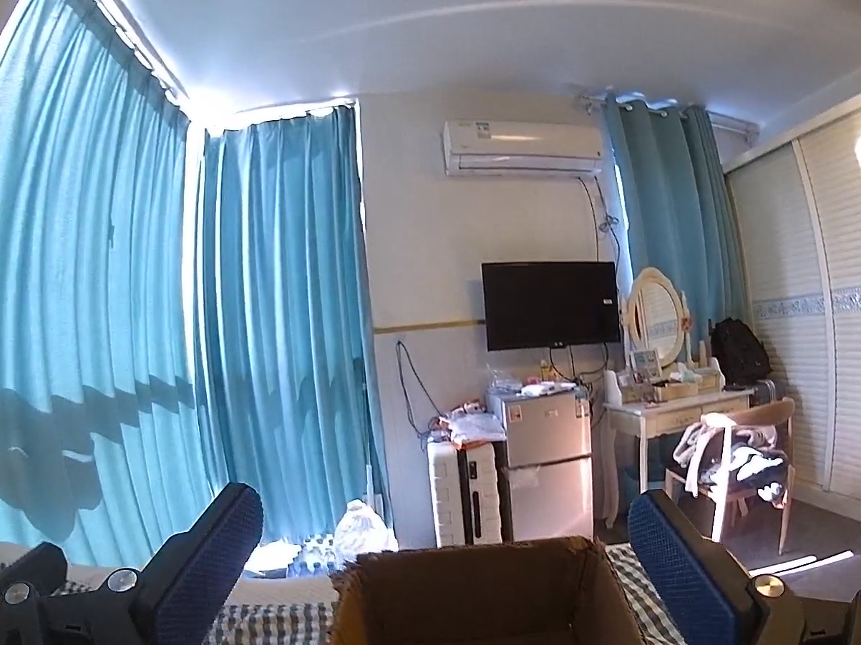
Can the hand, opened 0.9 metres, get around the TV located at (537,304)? yes
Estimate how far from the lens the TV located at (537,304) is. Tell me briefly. 2.18 metres.
